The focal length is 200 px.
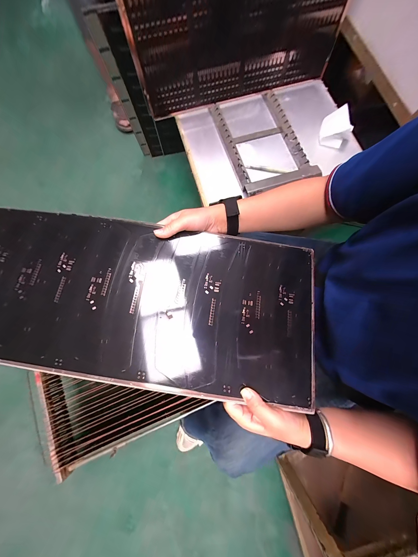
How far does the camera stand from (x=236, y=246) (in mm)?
341

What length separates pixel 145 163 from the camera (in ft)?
3.605

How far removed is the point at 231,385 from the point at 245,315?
101 mm

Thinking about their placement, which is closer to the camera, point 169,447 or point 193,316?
point 193,316

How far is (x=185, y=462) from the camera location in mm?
861

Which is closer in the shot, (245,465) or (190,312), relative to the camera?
(190,312)

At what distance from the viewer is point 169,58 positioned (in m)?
0.437

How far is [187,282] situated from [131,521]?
3.509 feet

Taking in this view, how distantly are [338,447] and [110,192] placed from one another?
1.356 m

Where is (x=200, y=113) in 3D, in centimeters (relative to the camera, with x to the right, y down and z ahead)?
(-2.4, -47.1, 55.8)

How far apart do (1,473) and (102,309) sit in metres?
1.138

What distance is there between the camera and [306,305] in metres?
0.317

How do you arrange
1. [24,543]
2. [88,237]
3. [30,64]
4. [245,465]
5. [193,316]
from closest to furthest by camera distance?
1. [193,316]
2. [88,237]
3. [245,465]
4. [24,543]
5. [30,64]

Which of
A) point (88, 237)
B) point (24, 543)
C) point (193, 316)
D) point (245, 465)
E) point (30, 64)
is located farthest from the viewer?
point (30, 64)

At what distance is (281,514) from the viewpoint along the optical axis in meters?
0.798

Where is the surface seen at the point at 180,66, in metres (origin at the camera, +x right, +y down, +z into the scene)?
(-0.065, -0.497, 0.456)

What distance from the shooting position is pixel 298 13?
0.423 metres

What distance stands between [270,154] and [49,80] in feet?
4.734

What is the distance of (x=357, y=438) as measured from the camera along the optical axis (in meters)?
0.284

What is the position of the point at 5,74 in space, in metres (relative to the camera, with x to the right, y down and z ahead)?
(-1.095, -1.101, 1.054)

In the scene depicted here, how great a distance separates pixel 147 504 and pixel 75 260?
1031 millimetres

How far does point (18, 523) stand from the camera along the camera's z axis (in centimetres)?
75.3

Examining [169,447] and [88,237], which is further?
[169,447]
